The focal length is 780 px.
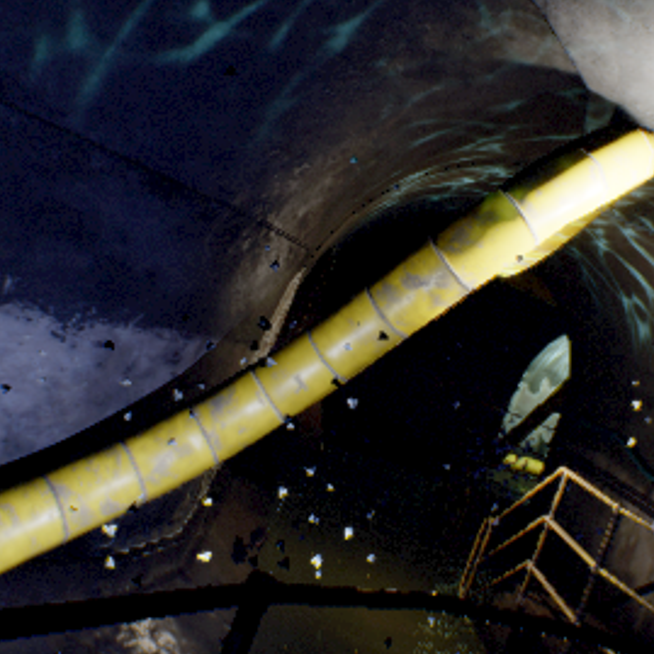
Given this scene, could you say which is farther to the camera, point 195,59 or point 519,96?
point 519,96

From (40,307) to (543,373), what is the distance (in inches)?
718

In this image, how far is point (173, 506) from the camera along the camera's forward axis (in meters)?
6.17

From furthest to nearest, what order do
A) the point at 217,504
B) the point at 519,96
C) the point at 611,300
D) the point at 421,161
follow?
1. the point at 611,300
2. the point at 217,504
3. the point at 421,161
4. the point at 519,96

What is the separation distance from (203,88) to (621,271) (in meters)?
6.44

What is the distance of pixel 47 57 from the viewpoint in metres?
3.91

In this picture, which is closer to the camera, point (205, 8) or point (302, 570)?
point (205, 8)

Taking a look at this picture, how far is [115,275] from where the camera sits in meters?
4.74

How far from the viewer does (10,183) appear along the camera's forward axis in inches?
164

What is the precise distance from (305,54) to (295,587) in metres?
3.37

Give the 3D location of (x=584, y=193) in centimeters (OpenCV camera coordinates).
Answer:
(149, -79, 441)

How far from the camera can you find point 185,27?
4.10 meters

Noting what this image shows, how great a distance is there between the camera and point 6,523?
4232mm

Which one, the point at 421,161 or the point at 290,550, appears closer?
the point at 421,161

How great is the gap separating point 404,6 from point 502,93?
1.32 m

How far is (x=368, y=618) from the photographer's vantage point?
8302mm

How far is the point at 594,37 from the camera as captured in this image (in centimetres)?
406

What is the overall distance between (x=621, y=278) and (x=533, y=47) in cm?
542

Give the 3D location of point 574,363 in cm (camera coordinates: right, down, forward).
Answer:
(393, 52, 1231)

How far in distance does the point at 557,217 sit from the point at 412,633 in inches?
216

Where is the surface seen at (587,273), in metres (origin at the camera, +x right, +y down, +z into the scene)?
(3.52, -0.76, 10.42)

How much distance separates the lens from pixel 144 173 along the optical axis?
4.58m

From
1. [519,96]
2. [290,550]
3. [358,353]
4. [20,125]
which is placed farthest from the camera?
[290,550]
